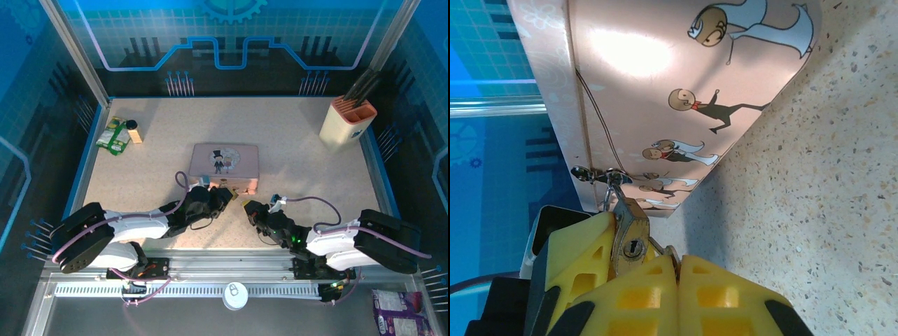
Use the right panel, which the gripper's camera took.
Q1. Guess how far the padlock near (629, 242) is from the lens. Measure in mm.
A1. 116 millimeters or so.

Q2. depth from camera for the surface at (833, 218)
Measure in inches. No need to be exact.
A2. The camera is 5 inches from the surface at (833, 218).

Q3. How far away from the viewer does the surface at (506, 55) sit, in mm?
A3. Around 683 millimeters.

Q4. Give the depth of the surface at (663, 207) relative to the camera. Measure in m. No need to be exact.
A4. I'd estimate 0.23 meters.

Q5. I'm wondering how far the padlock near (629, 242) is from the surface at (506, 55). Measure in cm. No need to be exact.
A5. Just about 77 centimeters.

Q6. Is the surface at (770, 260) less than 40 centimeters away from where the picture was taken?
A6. yes

